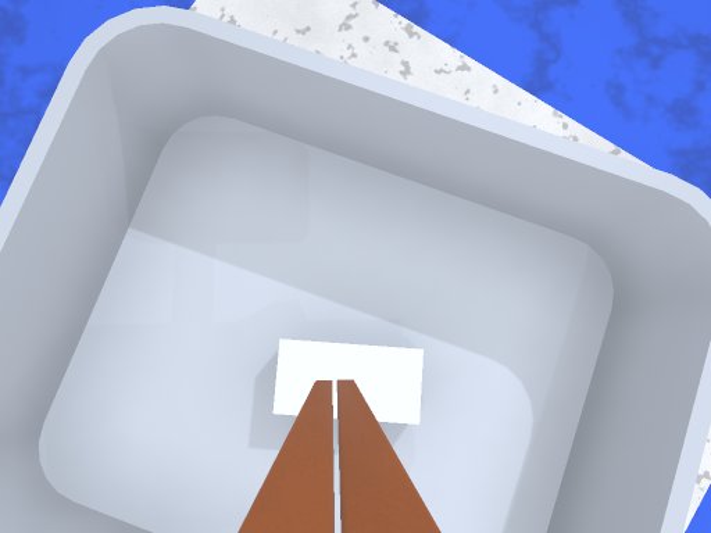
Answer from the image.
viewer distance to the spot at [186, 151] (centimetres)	24.8
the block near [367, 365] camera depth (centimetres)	21.3
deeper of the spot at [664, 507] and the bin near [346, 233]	bin near [346, 233]
